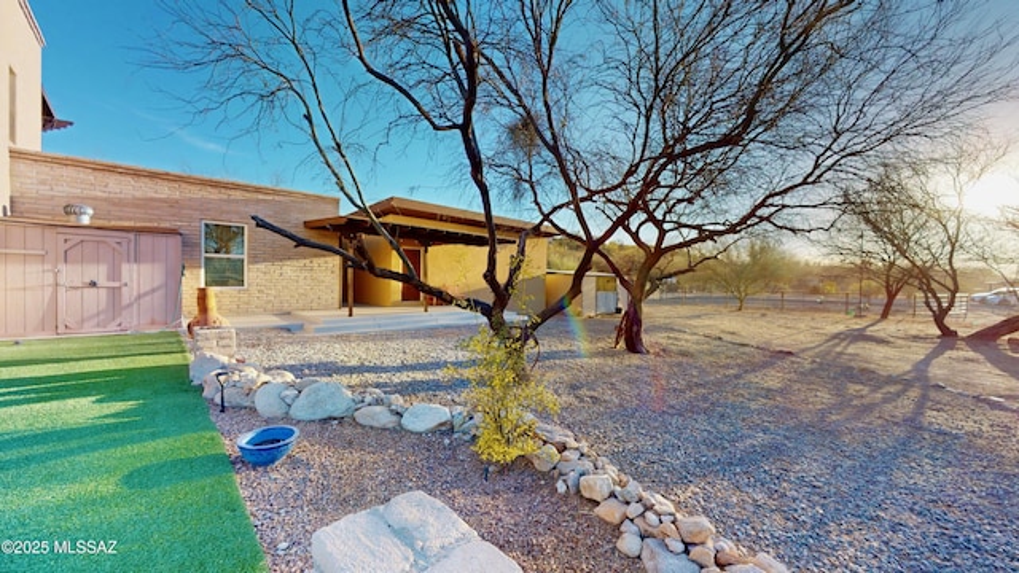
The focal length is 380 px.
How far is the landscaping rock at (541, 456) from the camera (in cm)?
280.9
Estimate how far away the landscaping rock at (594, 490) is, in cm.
245.3
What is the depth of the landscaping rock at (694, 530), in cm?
207.4
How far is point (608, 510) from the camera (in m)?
2.29
